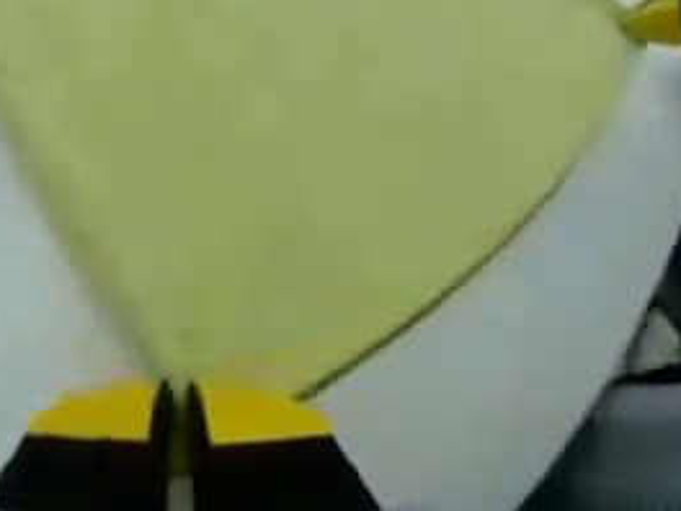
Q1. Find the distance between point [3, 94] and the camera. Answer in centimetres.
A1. Approximately 13.7 centimetres.

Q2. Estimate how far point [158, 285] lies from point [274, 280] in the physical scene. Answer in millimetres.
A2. Approximately 31 millimetres.

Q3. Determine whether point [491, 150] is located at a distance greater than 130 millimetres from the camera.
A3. Yep.

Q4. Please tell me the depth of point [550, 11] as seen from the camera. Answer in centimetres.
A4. Approximately 28.0 centimetres.

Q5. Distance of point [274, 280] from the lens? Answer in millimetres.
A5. Approximately 148 millimetres.

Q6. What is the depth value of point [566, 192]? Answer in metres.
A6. Approximately 0.213 metres.

